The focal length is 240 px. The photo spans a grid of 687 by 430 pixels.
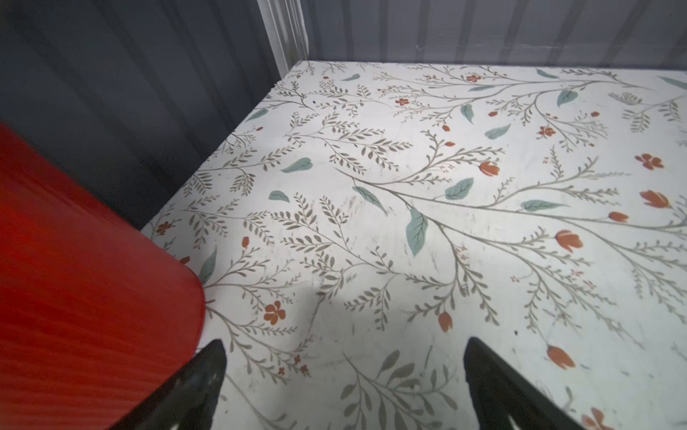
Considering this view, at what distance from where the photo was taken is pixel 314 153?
0.822ft

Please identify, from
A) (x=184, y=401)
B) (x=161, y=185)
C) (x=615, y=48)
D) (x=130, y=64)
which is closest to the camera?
(x=184, y=401)

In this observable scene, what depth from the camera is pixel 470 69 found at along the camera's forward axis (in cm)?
30.3

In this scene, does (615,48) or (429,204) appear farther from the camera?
(615,48)

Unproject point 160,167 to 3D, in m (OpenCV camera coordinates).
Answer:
(-0.192, -0.047, 0.252)

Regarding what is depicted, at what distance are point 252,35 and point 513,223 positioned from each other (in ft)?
1.272

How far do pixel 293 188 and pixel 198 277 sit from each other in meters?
0.103

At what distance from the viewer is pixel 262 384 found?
138mm

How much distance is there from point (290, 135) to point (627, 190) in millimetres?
295

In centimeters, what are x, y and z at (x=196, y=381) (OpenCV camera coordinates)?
(-4.7, 4.9, 7.6)

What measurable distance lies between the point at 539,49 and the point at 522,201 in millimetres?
260

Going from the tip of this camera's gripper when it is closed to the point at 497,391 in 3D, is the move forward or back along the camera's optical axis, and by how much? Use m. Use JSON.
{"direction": "back", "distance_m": 0.020}

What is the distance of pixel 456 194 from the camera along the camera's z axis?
7.73 inches

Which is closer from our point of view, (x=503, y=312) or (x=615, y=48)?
(x=503, y=312)

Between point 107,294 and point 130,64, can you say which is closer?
point 107,294

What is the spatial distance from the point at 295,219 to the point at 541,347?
177mm

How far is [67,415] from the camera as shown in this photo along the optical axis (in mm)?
101

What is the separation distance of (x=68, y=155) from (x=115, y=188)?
38mm

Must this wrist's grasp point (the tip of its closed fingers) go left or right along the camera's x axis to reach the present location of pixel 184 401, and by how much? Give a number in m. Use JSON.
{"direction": "left", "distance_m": 0.046}

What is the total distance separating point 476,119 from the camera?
0.812ft

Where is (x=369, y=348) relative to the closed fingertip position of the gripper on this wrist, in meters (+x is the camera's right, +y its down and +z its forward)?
(0.016, 0.022, 0.047)

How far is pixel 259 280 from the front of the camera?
0.579 ft

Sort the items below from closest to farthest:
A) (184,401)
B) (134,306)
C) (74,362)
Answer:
(184,401), (74,362), (134,306)

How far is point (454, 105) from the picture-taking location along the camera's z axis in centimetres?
26.6

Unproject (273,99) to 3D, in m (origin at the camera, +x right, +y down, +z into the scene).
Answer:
(-0.095, -0.147, 0.328)

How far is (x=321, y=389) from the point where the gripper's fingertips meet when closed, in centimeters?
5.7

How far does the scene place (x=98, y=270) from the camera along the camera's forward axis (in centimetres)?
10.6
